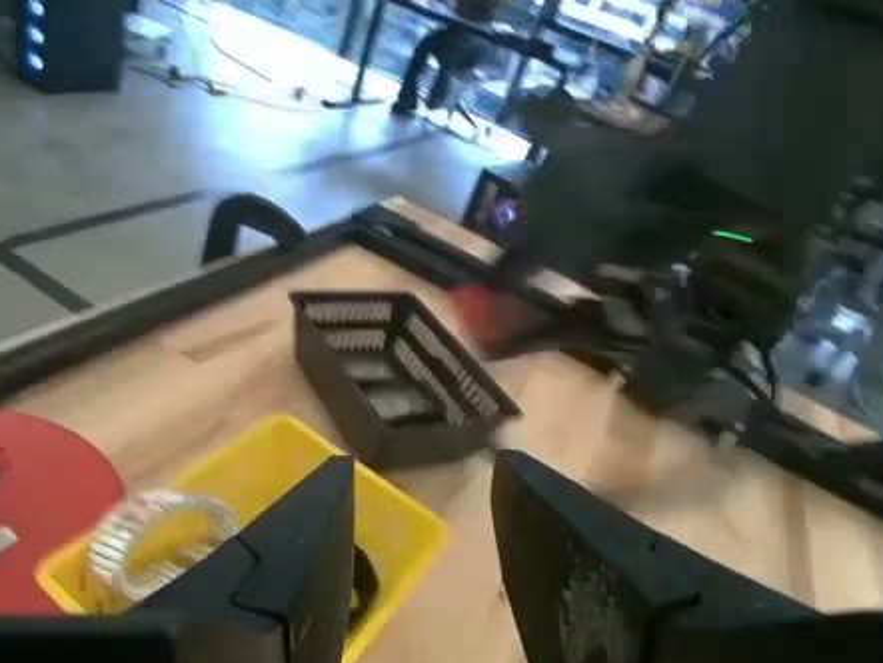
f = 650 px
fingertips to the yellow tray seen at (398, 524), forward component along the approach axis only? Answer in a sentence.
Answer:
The yellow tray seen at (398, 524) lies ahead of the gripper tips, along the gripper axis, by 18.9 cm.
